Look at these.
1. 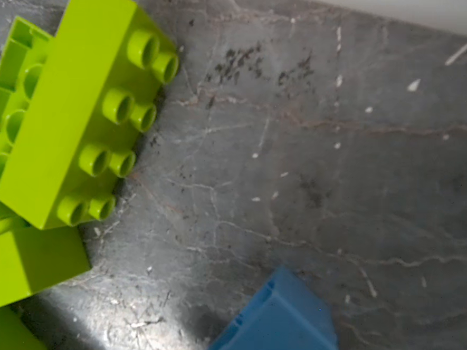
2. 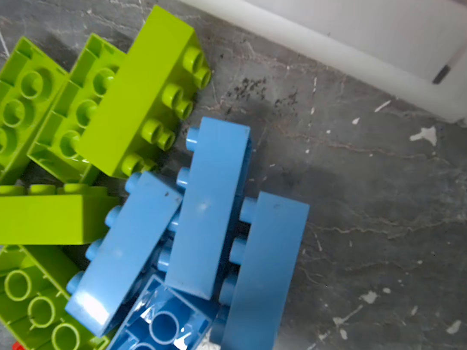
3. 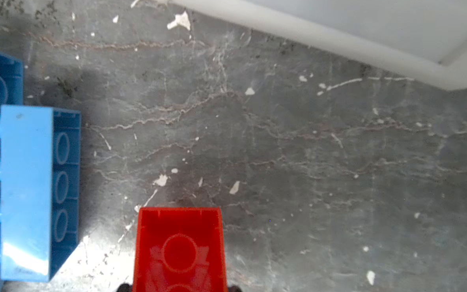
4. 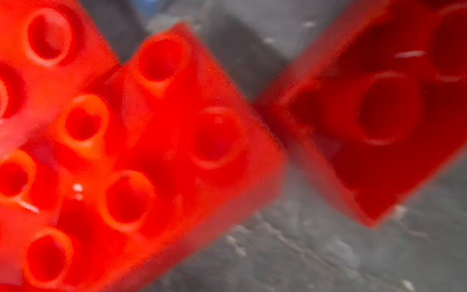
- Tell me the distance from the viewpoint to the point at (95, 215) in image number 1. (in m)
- 0.114 m
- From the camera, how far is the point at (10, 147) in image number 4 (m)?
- 0.070 m
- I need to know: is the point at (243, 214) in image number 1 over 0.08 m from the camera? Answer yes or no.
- yes
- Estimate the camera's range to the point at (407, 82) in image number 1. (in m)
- 0.109 m
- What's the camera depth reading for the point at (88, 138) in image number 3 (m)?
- 0.119 m
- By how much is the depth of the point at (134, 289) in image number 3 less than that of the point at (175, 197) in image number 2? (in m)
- 0.032 m
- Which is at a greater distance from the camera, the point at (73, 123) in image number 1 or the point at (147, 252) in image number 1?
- the point at (147, 252) in image number 1
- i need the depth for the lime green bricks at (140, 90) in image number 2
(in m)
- 0.117 m
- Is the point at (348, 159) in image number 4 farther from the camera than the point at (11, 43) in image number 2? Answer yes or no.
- no
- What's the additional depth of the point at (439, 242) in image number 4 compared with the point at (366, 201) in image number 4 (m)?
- 0.030 m
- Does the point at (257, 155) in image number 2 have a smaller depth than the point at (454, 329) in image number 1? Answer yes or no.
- no
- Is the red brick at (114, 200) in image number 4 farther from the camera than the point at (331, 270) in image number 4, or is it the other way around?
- the point at (331, 270) in image number 4
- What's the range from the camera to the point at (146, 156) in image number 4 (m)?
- 0.064 m
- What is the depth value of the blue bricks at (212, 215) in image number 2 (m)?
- 0.110 m
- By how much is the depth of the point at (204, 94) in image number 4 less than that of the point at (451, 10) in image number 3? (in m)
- 0.035 m
